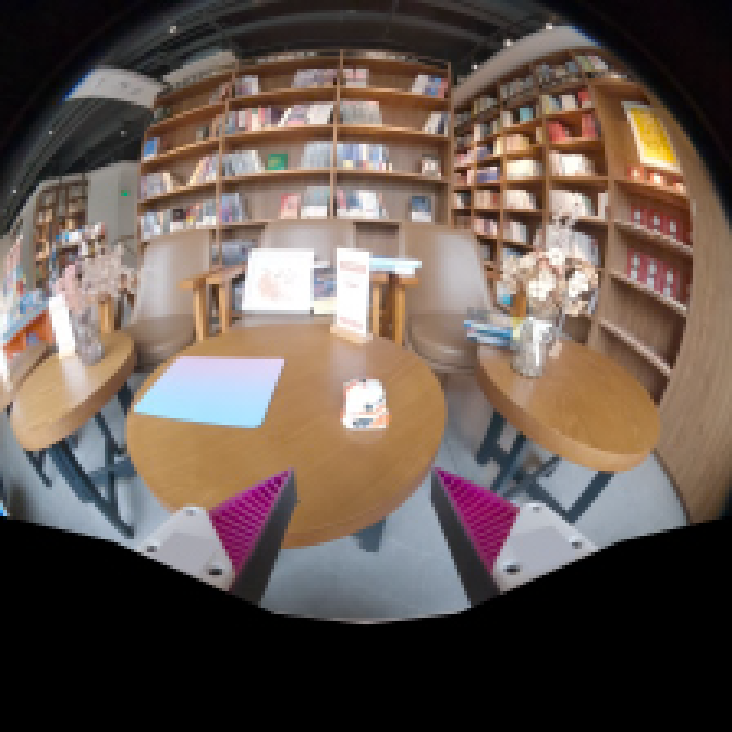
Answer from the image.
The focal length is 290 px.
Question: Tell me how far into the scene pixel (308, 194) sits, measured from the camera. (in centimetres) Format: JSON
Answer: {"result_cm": 174}

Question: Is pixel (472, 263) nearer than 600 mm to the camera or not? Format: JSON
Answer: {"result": false}

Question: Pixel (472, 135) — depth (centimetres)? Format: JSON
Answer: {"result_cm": 281}

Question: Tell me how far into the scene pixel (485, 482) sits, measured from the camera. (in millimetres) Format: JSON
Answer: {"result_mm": 896}

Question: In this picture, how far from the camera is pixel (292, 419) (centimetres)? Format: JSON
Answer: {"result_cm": 42}

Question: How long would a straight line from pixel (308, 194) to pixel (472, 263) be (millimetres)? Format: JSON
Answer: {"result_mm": 1267}

